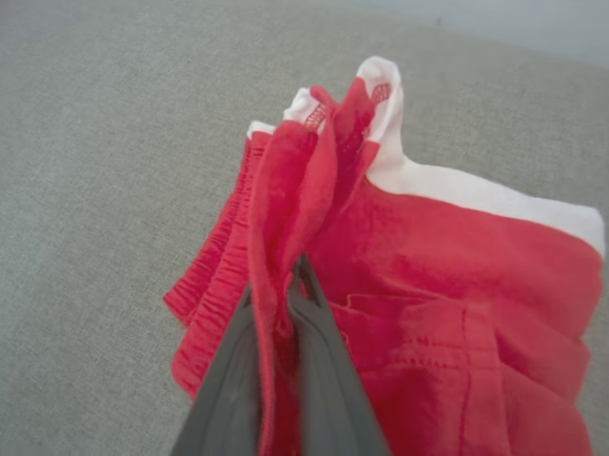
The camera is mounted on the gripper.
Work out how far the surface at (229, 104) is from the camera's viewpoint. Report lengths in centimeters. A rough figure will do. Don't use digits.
twenty centimetres

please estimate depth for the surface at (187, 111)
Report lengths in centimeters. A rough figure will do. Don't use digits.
twenty centimetres

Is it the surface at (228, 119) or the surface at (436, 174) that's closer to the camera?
the surface at (436, 174)

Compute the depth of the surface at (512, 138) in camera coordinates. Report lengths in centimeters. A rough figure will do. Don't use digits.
eighteen centimetres

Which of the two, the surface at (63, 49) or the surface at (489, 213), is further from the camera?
the surface at (63, 49)

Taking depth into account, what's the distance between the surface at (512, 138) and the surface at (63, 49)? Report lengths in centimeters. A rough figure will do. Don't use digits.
thirty-three centimetres

